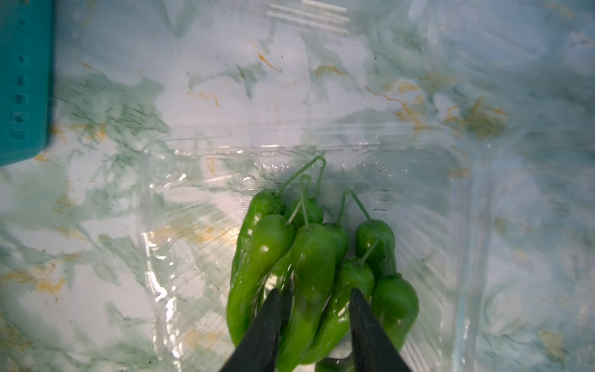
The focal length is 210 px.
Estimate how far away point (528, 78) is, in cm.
12.0
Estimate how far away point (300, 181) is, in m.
0.139
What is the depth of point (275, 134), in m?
0.137
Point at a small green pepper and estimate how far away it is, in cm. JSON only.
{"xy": [356, 276], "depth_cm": 11.0}
